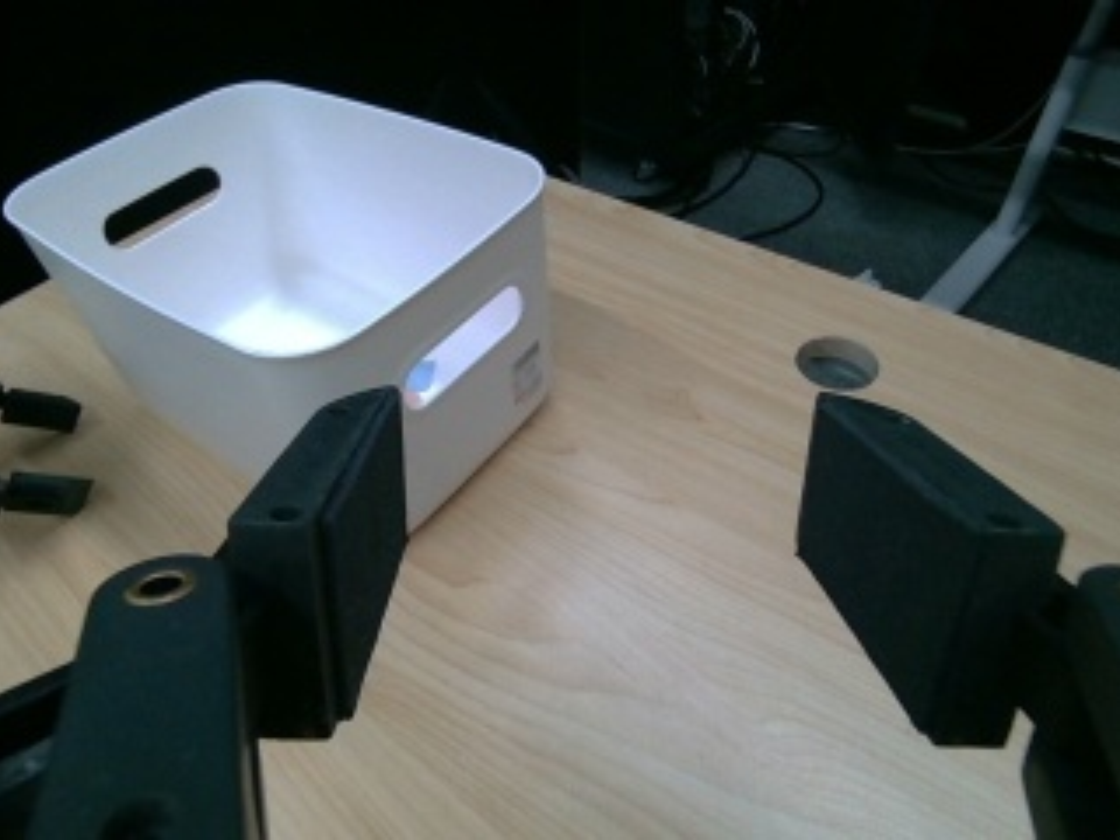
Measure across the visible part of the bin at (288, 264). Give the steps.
True size ≈ 30.2 cm
Edges: (16, 190), (550, 369)
Size in pixels = √((550 - 16)² + (369 - 190)²) = 563 px
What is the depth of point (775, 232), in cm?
168.8
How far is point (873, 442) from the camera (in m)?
0.09
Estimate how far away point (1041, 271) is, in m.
1.53
